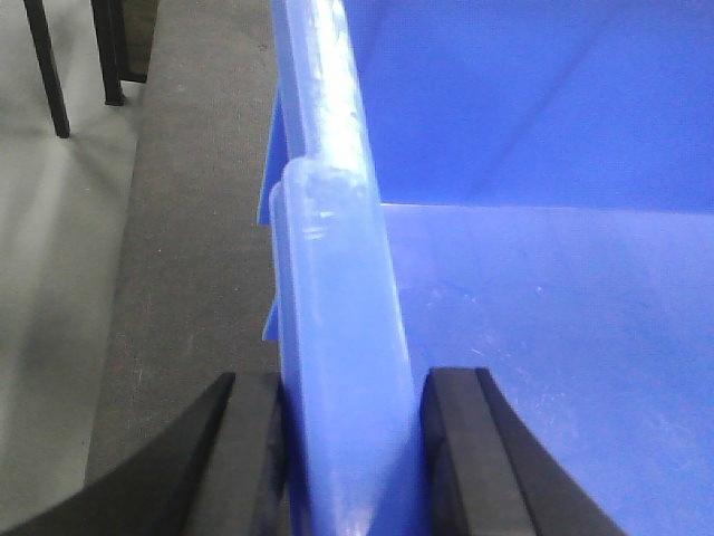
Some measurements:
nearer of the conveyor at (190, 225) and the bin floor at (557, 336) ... The bin floor.
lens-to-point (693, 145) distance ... 339 millimeters.
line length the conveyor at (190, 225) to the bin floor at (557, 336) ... 366 millimeters.
